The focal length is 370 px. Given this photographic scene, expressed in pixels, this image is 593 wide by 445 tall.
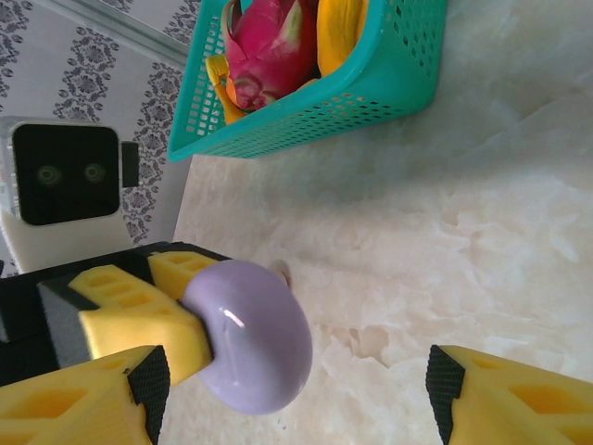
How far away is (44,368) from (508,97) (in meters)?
0.29

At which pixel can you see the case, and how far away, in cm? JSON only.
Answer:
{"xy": [255, 338], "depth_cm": 10.0}

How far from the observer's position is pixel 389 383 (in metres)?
0.26

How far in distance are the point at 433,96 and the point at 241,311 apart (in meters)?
0.25

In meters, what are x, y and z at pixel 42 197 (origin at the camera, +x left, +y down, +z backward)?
(0.105, -0.012, -0.148)

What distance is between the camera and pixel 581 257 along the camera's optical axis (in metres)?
0.18

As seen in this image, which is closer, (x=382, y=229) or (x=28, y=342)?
(x=28, y=342)

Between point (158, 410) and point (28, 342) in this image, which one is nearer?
point (158, 410)

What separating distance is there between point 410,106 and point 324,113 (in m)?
0.07

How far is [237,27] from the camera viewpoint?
0.36 m

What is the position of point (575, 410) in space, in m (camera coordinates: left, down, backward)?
(-0.049, 0.032, -0.064)

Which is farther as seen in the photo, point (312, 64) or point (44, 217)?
point (312, 64)

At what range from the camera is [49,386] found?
0.230 ft

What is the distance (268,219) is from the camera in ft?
1.42

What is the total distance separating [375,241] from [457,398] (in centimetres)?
22.0

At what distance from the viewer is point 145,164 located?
2.349 ft

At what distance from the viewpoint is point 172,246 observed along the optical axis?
0.587 feet

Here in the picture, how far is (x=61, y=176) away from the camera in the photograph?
0.15 metres
